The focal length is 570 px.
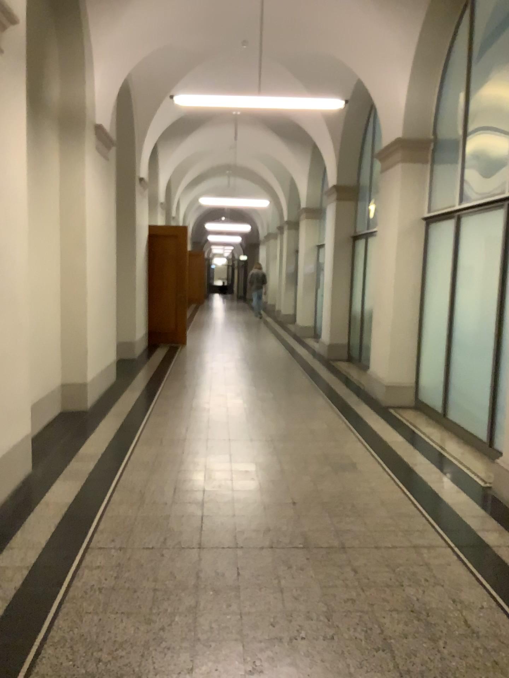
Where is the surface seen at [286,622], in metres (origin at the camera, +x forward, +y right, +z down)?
(2.49, 0.13, 1.25)

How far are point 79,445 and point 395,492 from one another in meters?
2.55

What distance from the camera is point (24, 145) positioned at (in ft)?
12.2

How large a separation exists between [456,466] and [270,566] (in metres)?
2.22

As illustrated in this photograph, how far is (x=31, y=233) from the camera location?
489 cm

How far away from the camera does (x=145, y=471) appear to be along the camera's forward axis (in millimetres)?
4223

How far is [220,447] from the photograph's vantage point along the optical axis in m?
4.82

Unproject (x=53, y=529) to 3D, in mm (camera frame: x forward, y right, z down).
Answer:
(3271, -1161, 1105)

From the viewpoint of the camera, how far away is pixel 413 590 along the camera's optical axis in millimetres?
2760

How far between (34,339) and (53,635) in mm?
2599

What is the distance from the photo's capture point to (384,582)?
282cm

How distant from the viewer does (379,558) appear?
305cm

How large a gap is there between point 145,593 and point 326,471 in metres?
1.99

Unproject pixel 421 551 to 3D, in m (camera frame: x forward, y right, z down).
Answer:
(3.15, 0.92, 1.18)

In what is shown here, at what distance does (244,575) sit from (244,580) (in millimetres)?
47

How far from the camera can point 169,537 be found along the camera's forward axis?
10.6 feet

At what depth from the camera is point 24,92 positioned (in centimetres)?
372
